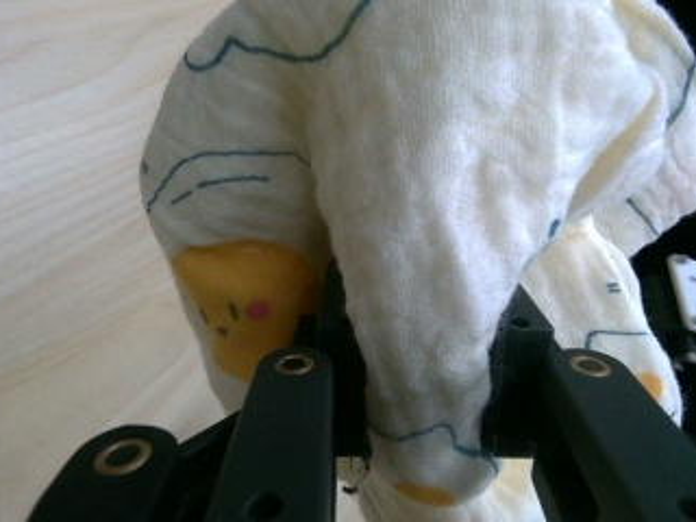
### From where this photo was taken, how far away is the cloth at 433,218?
67 millimeters

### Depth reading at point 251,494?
50 millimeters

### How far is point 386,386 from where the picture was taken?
75 millimeters

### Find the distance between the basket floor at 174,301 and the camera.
I can't see the basket floor here.

